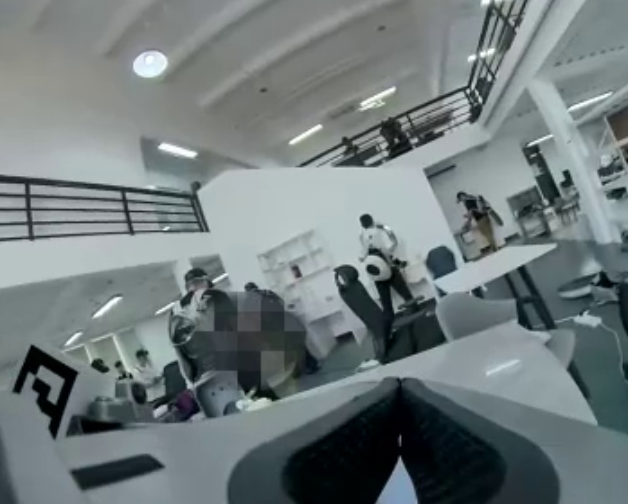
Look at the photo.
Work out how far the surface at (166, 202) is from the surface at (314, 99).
From the surface at (166, 202) to the surface at (314, 99) it is 488 cm.
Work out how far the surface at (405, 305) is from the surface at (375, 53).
From the surface at (405, 305) to the surface at (375, 53) it is 687 cm.
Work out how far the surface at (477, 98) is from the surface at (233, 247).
From the surface at (477, 98) to the surface at (233, 247) it is 582 cm.
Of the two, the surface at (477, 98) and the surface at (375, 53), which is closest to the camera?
Comparing the surface at (477, 98) with the surface at (375, 53), the nearer to the camera is the surface at (477, 98).
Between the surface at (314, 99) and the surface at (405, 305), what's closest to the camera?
Looking at the surface at (314, 99) and the surface at (405, 305), the camera sits closer to the surface at (405, 305).
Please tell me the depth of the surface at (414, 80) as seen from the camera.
Measured from the camera, the surface at (414, 80) is 725 cm away.
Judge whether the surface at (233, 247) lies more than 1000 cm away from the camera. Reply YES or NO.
NO
